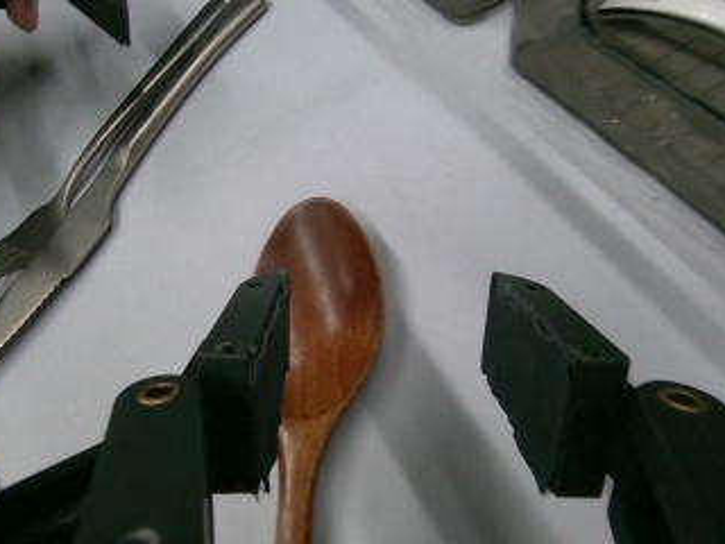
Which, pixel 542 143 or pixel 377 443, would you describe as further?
pixel 542 143

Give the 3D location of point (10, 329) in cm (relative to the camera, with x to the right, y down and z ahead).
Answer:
(-12.3, 2.0, 16.5)

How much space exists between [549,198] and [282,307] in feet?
0.351

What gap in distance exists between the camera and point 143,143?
0.669 ft

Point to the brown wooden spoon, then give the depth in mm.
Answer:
[322, 307], 135 mm

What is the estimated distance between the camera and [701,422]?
0.206ft

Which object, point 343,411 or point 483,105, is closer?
point 343,411

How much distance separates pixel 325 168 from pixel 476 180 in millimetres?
55

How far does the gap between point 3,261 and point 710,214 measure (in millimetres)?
240

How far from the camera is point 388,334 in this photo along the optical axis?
14.8 centimetres

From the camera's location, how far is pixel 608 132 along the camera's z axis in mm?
161

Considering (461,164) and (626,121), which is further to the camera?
(461,164)

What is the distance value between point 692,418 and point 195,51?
234 mm

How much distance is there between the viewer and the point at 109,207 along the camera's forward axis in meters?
0.190

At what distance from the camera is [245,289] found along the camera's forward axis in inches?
3.58

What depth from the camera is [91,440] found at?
14.7 cm

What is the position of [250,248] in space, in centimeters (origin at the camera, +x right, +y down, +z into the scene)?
(-4.0, -0.8, 17.2)

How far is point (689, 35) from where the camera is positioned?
6.81 inches
